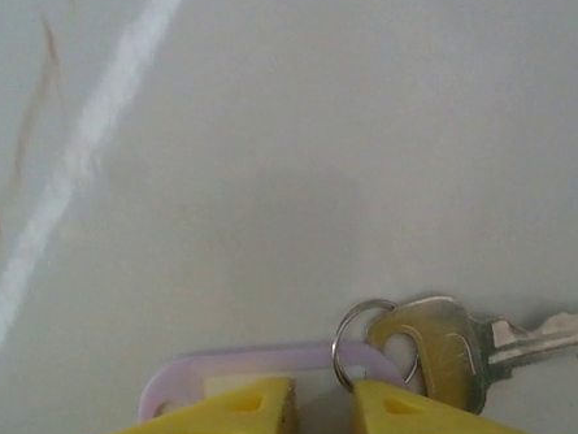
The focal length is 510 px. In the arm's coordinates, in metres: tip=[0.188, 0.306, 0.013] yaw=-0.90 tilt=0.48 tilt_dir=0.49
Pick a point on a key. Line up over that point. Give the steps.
Key: at (513, 334)
Where the gripper would land: (322, 401)
Offset right in the picture ≈ 0.036 m
Offset up in the picture ≈ 0.012 m
Picture right, in the arm's axes = (cos(yaw), sin(yaw)) = (cos(-0.90), sin(-0.90)) = (0.622, -0.783)
Picture up, in the arm's axes = (-sin(yaw), cos(yaw)) = (0.783, 0.622)
Move = offset right × picture right + offset up × picture up = 0.036 × (0.622, -0.783) + 0.012 × (0.783, 0.622) = (0.032, -0.021) m
Goal = tip + move = (0.188, 0.306) + (0.032, -0.021) = (0.220, 0.285) m
Length of the move = √(0.032² + (-0.021)²) = 0.038 m
Lined up before the move (within 0.02 m)? 0.038 ≥ 0.02, so no
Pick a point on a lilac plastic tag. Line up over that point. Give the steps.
Lilac plastic tag: at (208, 369)
Where the gripper would land: (322, 401)
Offset right in the picture ≈ -0.021 m
Offset up in the picture ≈ 0.006 m
Picture right, in the arm's axes = (cos(yaw), sin(yaw)) = (cos(-0.90), sin(-0.90)) = (0.622, -0.783)
Picture up, in the arm's axes = (-sin(yaw), cos(yaw)) = (0.783, 0.622)
Move = offset right × picture right + offset up × picture up = -0.021 × (0.622, -0.783) + 0.006 × (0.783, 0.622) = (-0.008, 0.020) m
Goal = tip + move = (0.188, 0.306) + (-0.008, 0.020) = (0.180, 0.326) m
Length of the move = √((-0.008)² + 0.020²) = 0.022 m
Lined up before the move (within 0.02 m)? 0.022 ≥ 0.02, so no
